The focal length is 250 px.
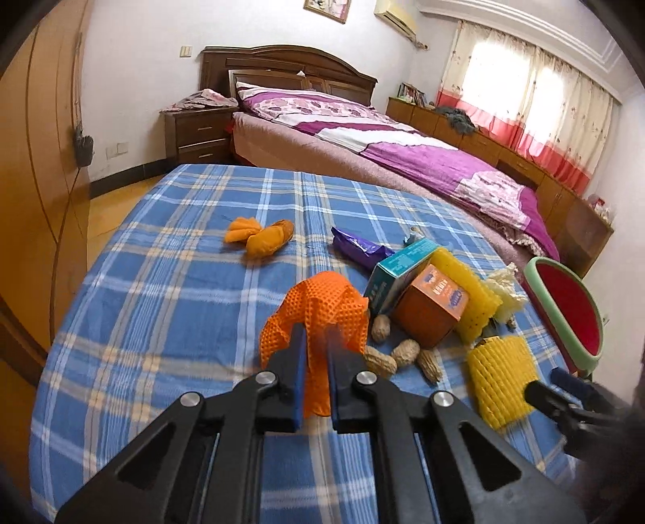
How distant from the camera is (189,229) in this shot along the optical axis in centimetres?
24.5

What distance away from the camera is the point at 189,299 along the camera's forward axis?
181 mm

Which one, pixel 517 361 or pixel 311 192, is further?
pixel 311 192

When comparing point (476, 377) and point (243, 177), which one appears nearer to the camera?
point (476, 377)

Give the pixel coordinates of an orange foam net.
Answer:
[323,306]

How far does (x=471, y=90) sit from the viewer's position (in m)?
2.223

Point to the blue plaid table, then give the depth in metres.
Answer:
(182,302), 0.178 metres

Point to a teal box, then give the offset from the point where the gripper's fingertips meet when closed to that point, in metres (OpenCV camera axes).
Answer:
[399,269], offset (0.061, -0.032, 0.052)

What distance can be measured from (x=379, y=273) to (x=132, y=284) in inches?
8.36

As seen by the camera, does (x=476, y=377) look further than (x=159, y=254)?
No

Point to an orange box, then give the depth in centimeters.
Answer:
(431, 310), 17.4 centimeters

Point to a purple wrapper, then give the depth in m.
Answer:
(359, 249), 0.246 m

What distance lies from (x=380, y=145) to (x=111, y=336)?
112.4 centimetres

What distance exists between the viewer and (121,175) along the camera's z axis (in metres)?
1.277

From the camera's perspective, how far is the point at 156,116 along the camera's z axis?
1225 mm

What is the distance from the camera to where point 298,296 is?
0.458 feet

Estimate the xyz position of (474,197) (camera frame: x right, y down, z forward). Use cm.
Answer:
(54.8, -24.4, 72.9)

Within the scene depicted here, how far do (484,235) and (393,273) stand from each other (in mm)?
702

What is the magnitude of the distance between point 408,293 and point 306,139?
111.5 cm

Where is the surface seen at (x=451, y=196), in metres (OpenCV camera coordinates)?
(0.468, -0.248, 0.767)

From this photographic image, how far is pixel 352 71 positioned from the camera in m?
2.088

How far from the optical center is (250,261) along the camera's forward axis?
0.229m
